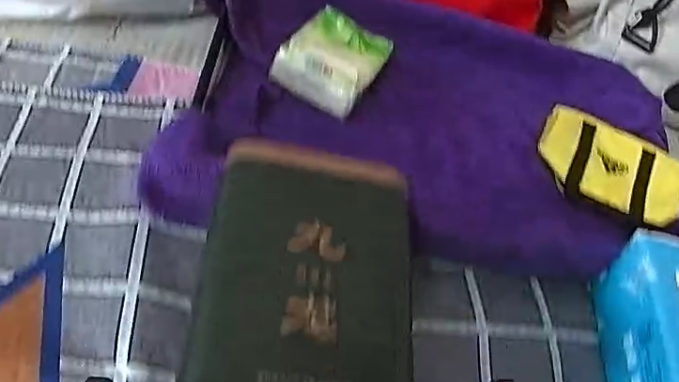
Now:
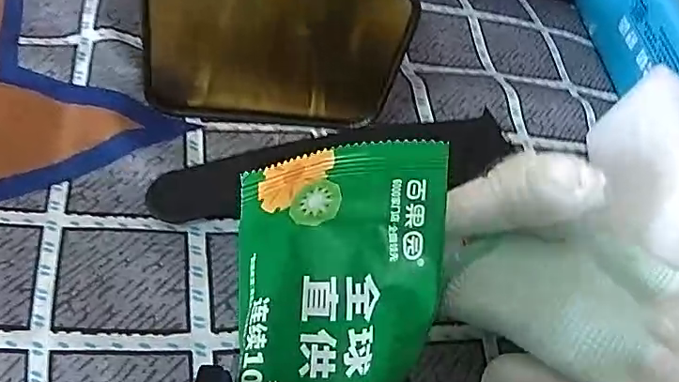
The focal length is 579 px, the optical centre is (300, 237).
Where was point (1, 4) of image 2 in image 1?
[40, 309]
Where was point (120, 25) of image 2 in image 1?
[152, 358]
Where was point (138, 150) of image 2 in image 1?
out of view
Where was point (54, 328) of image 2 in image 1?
out of view
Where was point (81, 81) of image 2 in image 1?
out of view
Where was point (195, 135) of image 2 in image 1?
out of view
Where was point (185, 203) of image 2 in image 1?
out of view
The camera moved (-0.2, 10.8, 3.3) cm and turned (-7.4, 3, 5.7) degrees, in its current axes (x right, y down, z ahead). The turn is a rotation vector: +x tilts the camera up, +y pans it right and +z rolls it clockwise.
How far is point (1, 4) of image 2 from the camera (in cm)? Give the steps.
Match in image 1: (40, 309)
Lens distortion: too large to triangulate
Depth by eye: about 20.1 cm
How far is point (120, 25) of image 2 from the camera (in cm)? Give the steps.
Match in image 1: (152, 358)
Lens distortion: too large to triangulate
Depth by eye: about 20.2 cm
